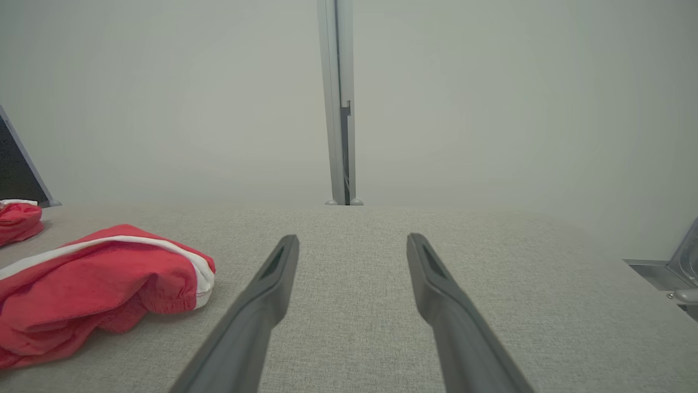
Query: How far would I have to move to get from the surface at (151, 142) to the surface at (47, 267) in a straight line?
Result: About 69.5 cm.
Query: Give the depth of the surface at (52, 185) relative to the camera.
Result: About 84.7 cm.
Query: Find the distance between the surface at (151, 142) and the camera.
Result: About 75.0 cm.
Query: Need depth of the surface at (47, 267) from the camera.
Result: About 19.4 cm.
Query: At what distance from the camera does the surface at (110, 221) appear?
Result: About 42.7 cm.
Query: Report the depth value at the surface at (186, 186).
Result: About 80.3 cm.
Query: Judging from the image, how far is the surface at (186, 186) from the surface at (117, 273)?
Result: About 69.3 cm.
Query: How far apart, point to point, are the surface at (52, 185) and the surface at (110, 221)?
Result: About 73.8 cm.
